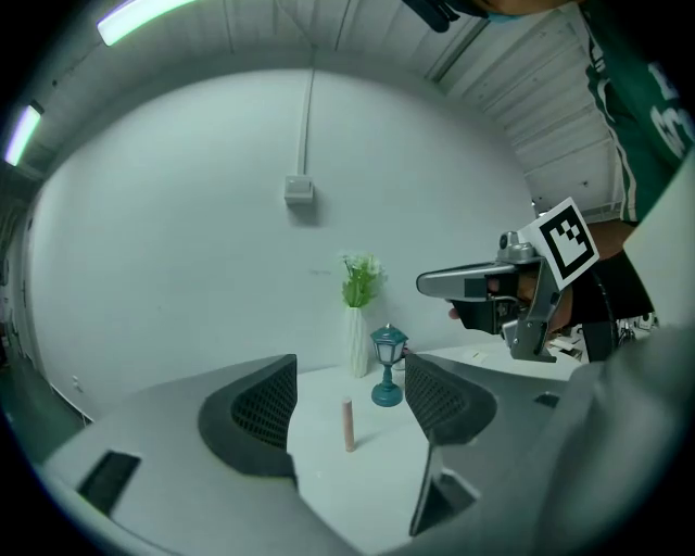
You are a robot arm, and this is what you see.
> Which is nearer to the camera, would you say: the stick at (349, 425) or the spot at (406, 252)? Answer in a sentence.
In the comparison between the stick at (349, 425) and the spot at (406, 252), the closer to the camera is the stick at (349, 425).
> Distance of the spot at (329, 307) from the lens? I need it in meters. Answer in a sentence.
Relative to the camera, the spot at (329, 307) sits at a depth of 0.512 meters.
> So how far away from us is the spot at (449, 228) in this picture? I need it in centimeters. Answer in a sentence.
From the viewpoint of this photo, the spot at (449, 228) is 65.2 centimeters away.
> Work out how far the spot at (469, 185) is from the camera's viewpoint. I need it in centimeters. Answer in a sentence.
The camera sees the spot at (469, 185) at a depth of 71.4 centimeters.
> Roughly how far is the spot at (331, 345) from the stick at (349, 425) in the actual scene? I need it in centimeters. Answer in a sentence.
The distance of the spot at (331, 345) from the stick at (349, 425) is about 31.1 centimeters.
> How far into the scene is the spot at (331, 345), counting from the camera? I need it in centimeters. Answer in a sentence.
The distance from the camera to the spot at (331, 345) is 50.9 centimeters.
